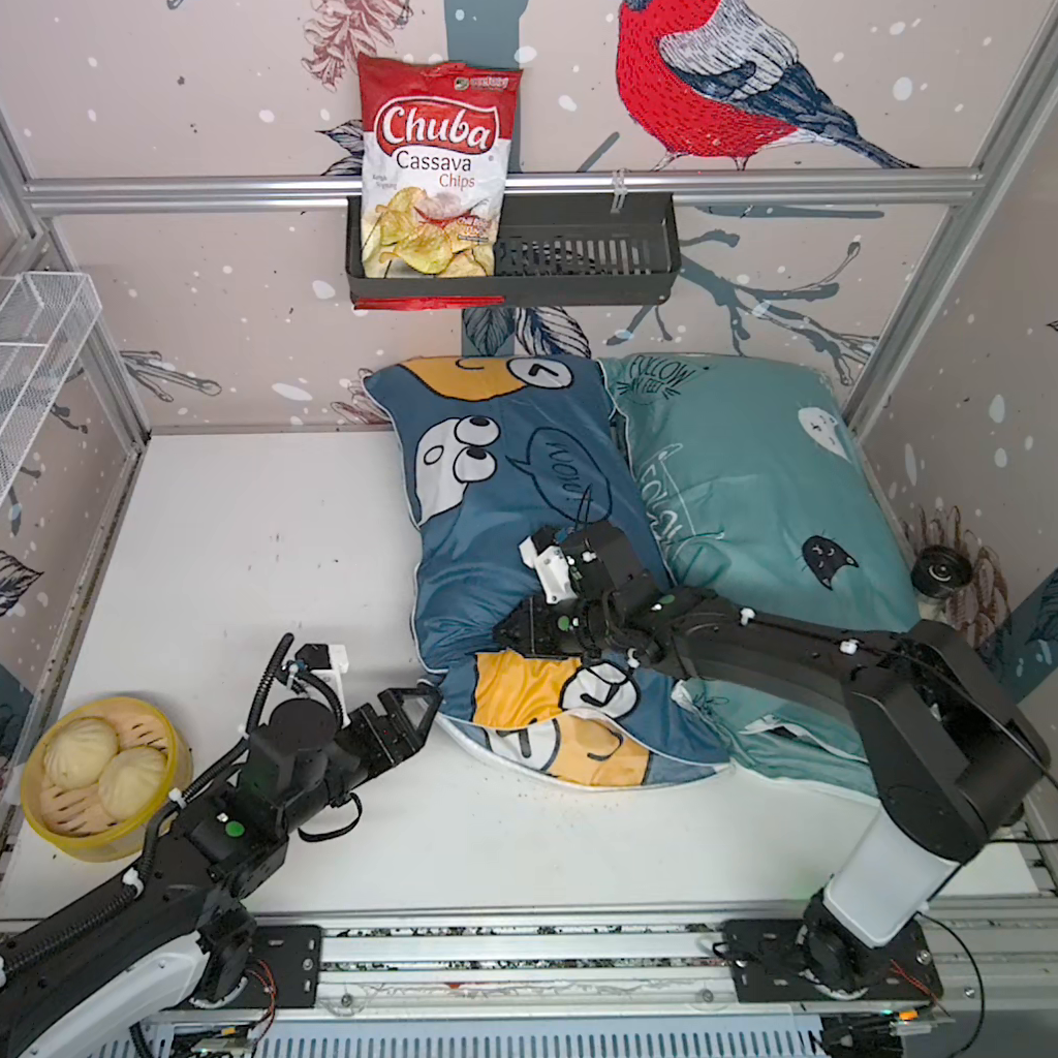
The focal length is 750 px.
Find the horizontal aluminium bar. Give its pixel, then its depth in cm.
(34, 182), 94.3 cm
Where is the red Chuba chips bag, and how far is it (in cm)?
(439, 135), 84.4 cm
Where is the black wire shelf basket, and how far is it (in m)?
(555, 250), 1.084 m
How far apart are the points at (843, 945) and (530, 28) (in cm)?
96.9
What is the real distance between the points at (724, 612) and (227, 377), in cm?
86.9
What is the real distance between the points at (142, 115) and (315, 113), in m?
0.208
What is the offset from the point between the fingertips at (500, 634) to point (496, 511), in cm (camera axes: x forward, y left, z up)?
4.2, 0.3, 14.6
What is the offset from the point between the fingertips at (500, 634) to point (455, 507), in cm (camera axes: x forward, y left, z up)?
5.8, 5.4, 15.1
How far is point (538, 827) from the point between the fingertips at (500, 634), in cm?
21.5
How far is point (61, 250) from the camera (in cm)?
100.9
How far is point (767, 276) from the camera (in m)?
1.082
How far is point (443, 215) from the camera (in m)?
0.884
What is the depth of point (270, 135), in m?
0.918
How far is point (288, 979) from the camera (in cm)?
73.5
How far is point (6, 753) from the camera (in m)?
0.934
